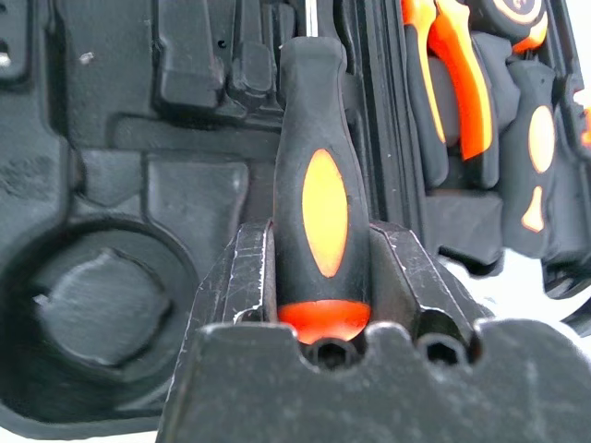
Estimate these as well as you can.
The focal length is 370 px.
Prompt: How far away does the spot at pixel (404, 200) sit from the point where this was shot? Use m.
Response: 0.153 m

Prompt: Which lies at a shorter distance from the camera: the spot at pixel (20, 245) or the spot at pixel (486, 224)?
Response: The spot at pixel (20, 245)

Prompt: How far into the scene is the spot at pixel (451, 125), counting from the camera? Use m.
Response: 0.184 m

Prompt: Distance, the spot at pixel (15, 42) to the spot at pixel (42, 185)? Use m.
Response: 0.044 m

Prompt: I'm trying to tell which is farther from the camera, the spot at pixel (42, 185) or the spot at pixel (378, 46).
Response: The spot at pixel (378, 46)

